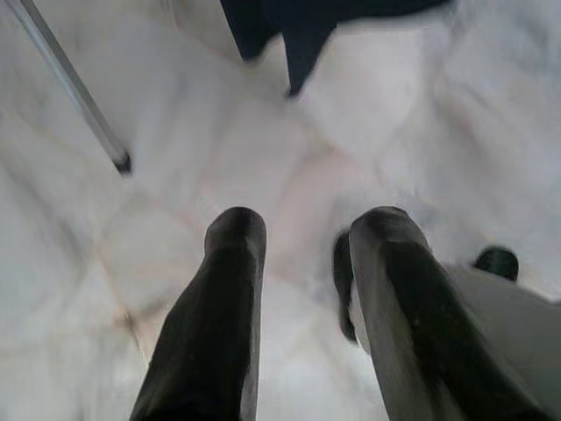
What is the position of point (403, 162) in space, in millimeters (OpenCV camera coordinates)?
(199, -85, 581)

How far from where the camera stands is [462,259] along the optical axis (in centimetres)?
57.4

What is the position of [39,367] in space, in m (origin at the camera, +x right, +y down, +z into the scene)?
(-0.426, 0.267, 0.605)

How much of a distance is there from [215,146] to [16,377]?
53.1 centimetres

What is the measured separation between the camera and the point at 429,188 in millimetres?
579

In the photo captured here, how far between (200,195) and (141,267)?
0.161m

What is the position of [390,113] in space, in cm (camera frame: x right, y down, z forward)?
(17.7, -16.6, 57.9)

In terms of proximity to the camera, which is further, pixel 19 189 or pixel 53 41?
pixel 19 189

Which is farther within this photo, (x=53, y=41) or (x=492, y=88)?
(x=492, y=88)

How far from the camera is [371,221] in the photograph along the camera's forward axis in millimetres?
91

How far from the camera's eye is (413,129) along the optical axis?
57.8 centimetres

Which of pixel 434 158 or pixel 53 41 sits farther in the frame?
pixel 434 158

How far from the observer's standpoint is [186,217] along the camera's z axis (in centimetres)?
59.5

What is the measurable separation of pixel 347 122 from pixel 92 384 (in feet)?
2.051

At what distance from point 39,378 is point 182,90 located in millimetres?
558

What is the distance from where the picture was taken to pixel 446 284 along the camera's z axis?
0.223 feet

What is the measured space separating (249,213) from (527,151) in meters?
0.633

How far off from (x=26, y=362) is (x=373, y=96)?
2.455 ft

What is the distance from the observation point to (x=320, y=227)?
587mm

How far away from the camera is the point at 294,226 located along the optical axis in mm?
589

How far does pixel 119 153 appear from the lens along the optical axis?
1.863 feet
